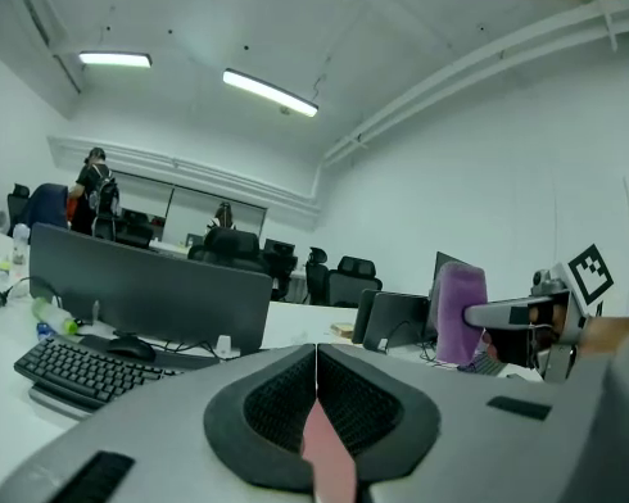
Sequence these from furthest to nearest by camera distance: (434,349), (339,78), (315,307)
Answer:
(339,78)
(315,307)
(434,349)

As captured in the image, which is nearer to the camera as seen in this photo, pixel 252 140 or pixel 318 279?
pixel 318 279

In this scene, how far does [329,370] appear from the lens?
0.094m

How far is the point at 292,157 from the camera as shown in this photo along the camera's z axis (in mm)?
3203

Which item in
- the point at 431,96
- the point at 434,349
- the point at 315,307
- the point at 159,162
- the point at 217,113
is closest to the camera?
the point at 434,349

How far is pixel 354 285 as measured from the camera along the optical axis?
5.859ft

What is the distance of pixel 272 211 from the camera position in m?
3.599

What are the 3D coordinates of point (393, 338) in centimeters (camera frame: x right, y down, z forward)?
(34.8, 38.4, 78.0)

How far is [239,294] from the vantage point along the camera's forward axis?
1.715 feet

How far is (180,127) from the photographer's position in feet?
8.114

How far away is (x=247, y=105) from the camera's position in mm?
2609

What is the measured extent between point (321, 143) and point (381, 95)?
145.3 cm

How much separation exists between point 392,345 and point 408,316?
6.02 inches

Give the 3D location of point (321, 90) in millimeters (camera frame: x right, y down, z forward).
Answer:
(97, -2264, 2250)

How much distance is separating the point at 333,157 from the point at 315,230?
4.771 ft

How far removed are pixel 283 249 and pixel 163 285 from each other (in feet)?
7.694

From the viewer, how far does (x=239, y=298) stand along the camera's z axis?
20.61 inches

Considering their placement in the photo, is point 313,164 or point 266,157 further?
point 313,164

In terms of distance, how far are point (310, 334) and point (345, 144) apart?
9.553ft

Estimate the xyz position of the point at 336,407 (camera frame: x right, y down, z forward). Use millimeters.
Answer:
(12, 82, 85)

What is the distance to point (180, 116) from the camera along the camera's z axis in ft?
8.015

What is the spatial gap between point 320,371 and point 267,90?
8.586 ft

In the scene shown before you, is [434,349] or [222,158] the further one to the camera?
[222,158]
